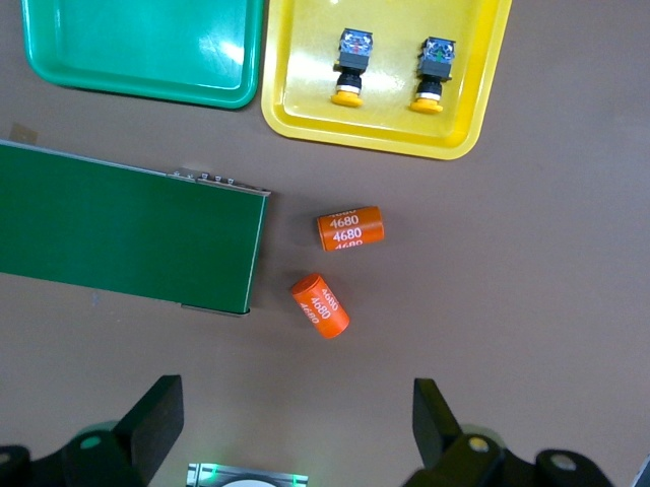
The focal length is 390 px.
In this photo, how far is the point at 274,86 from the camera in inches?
17.82

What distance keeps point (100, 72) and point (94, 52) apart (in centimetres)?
2.3

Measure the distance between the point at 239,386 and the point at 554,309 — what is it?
1.605 feet

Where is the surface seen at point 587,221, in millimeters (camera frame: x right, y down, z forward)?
(365, -33, 547)

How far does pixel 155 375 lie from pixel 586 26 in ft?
2.437

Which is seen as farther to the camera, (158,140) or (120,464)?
(158,140)

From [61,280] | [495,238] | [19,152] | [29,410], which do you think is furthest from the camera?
[29,410]

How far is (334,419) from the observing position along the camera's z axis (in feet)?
2.051

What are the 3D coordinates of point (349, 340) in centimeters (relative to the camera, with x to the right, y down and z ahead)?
(3.3, 14.2, 58.5)

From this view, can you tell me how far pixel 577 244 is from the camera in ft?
1.825

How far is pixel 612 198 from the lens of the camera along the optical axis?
53.8cm

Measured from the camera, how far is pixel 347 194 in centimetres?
52.0

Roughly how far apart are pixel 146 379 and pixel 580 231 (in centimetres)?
66.8

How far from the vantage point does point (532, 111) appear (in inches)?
19.65

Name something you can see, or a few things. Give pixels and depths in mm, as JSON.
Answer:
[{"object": "green tray", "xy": [143, 46], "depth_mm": 454}, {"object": "yellow tray", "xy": [386, 131], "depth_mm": 493}]

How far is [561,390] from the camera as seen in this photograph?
63.0 centimetres

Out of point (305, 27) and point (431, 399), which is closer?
point (431, 399)

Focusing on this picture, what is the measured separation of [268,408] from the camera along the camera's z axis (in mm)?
613
